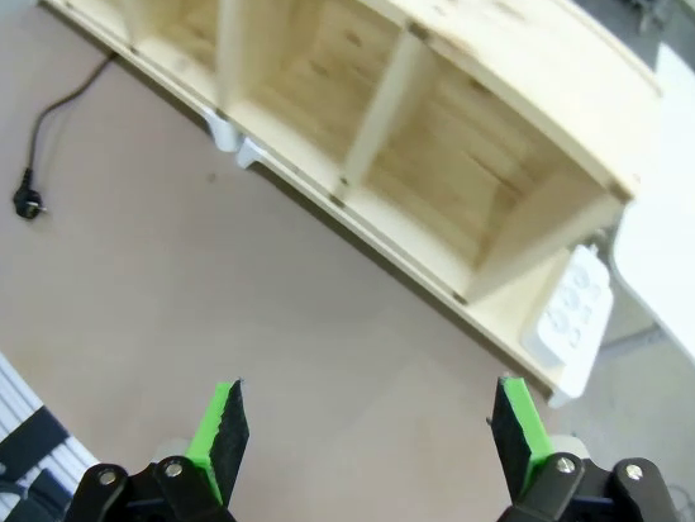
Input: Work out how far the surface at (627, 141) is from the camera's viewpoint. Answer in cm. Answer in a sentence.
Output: In camera coordinates, the surface at (627, 141) has a depth of 31.6 cm.
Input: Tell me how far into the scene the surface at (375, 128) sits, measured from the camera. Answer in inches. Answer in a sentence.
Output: The camera sees the surface at (375, 128) at a depth of 16.8 in.
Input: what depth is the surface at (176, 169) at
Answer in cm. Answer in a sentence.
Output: Along the camera's viewing axis, the surface at (176, 169) is 57.9 cm out.
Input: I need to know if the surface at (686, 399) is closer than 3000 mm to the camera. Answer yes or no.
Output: Yes.
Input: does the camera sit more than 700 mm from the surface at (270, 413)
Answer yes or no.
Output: No.
